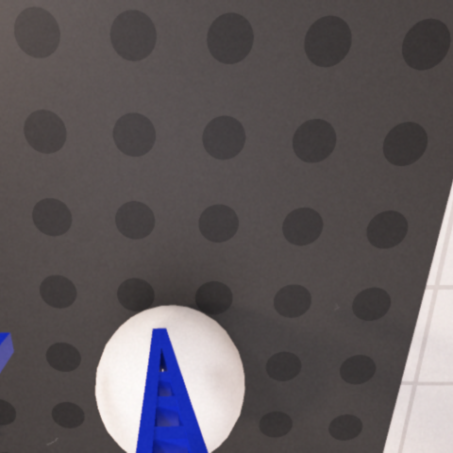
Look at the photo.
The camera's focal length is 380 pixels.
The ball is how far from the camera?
I'd say 126 mm.

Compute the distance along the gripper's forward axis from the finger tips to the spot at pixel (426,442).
66 mm in the pointing direction.

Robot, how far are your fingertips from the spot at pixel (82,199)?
That's about 73 mm.

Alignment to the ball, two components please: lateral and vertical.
The offset is 31 mm to the right and 25 mm down.

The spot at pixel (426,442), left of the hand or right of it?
Hmm, right.

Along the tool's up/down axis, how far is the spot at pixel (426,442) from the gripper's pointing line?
Jog 104 mm down.

